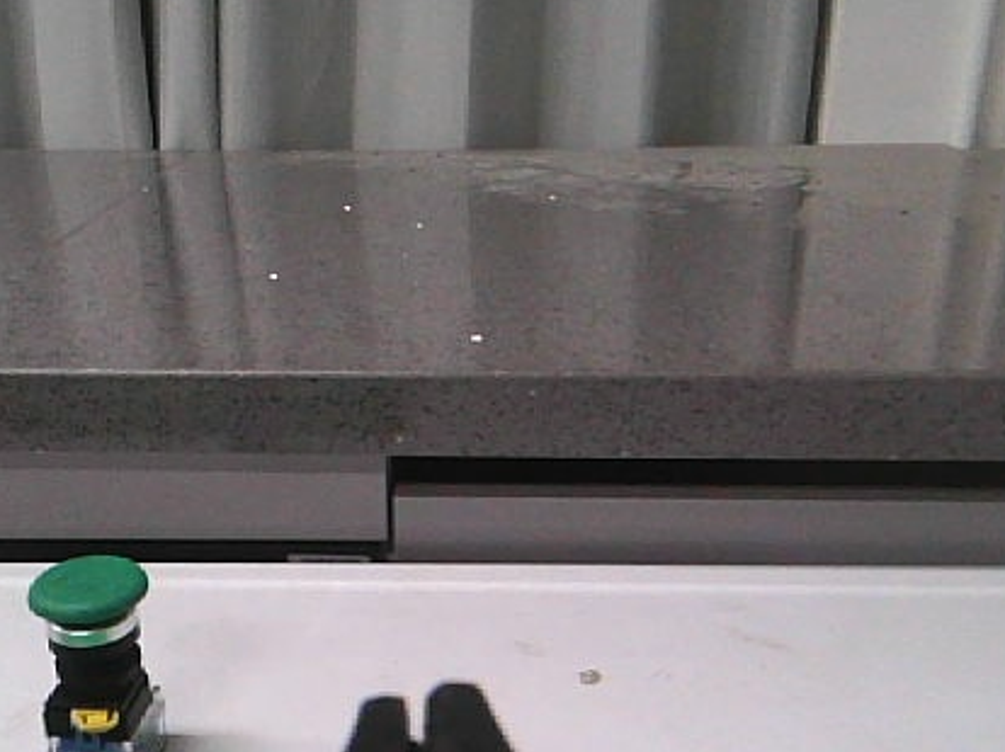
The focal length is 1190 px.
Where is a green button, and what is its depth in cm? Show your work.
Location: (91, 590)
Edge pixels: (30, 591), (146, 591)
Size in pixels = 146 - 30 = 116 px
Actual size ~ 3.7 cm
Depth = focal length * actual size / size in pixels = 1190 * 3.7 / 116 = 38.0 cm
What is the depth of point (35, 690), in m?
0.470
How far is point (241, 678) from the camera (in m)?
0.476
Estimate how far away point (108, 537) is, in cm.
56.9
